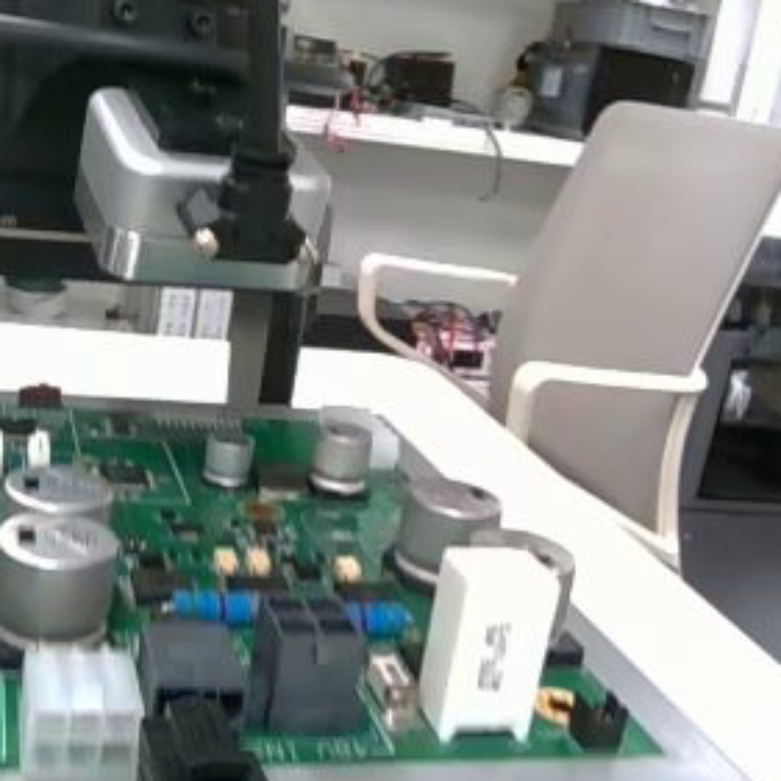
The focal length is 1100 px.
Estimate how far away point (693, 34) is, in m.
2.762
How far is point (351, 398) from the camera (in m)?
0.818
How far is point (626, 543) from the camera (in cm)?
62.7
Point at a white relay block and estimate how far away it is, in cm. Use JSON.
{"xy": [490, 626], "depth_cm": 16.3}
